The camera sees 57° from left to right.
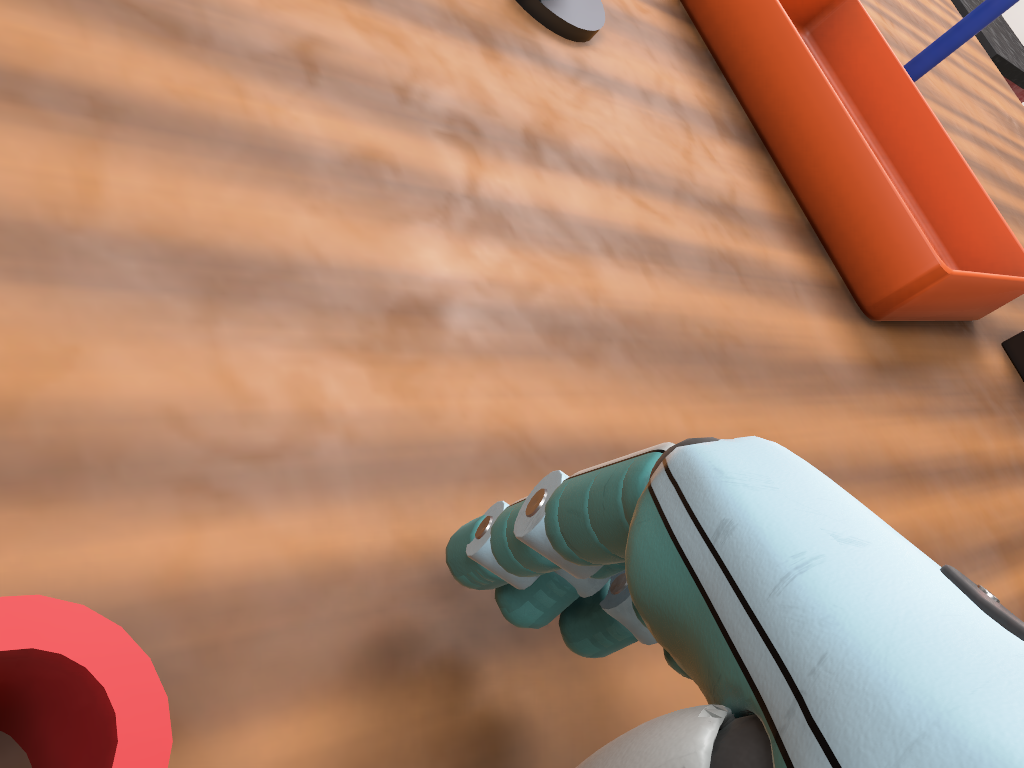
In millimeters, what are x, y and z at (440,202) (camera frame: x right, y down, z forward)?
(-25, -62, 322)

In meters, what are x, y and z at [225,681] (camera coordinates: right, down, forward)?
(-0.059, 0.061, 0.193)

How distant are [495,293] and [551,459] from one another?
0.062m

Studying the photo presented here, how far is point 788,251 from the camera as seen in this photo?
496mm

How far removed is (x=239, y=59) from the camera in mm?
293

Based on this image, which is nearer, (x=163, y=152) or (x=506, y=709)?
(x=506, y=709)

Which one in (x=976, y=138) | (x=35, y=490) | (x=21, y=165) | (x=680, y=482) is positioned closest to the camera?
(x=680, y=482)

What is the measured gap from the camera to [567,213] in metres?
0.372

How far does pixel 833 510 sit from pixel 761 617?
0.071ft

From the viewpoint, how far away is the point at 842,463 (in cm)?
41.3

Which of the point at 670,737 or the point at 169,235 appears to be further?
the point at 169,235

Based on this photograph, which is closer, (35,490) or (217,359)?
(35,490)

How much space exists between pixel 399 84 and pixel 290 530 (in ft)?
0.621

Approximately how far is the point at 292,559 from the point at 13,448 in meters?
0.063

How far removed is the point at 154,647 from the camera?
0.613 ft

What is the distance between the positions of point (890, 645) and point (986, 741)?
0.015 meters

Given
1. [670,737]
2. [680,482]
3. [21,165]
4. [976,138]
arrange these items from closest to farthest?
1. [670,737]
2. [680,482]
3. [21,165]
4. [976,138]

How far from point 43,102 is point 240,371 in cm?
8.5

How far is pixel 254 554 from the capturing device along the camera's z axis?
0.693ft

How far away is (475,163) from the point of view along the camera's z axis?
34.8 cm

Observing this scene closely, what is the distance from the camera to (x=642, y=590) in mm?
125

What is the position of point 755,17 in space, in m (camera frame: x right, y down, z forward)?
(0.142, -0.214, 0.548)

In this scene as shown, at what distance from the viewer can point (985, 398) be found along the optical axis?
57.6 cm
